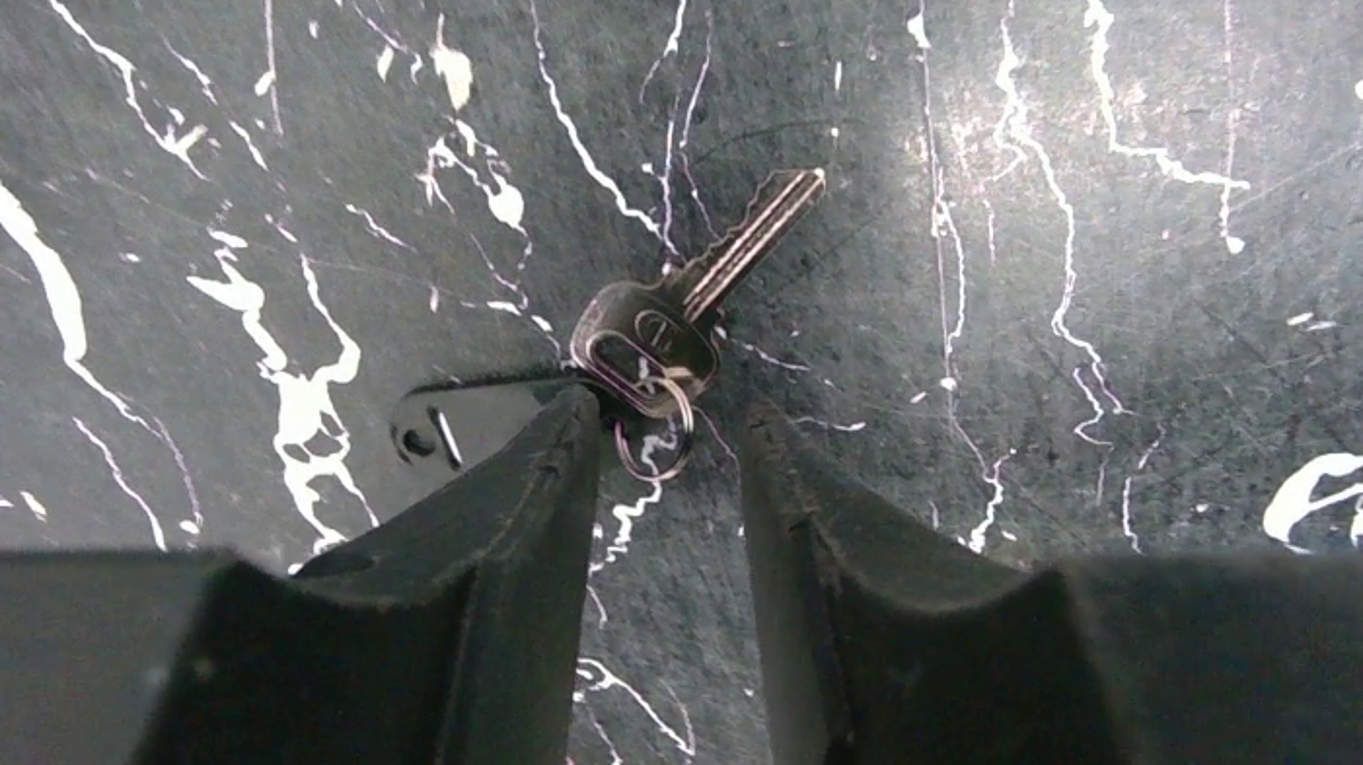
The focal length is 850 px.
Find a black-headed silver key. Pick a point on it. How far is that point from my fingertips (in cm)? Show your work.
Where the fingertips would meet: pixel (664, 406), depth ≈ 14.9 cm
Black-headed silver key: pixel (639, 345), depth ≈ 14.2 cm
Ahead = object depth - fingertip depth = 14.2 - 14.9 = -0.7 cm
Right of the fingertips ≈ -0.4 cm
Down from the fingertips ≈ -1.1 cm
Distance = √(ahead² + right² + down²) = √((-0.7)² + (-0.4)² + (-1.1)²) = 1.4 cm
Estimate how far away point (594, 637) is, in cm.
18.3
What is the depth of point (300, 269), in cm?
14.9
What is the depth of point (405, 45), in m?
0.128
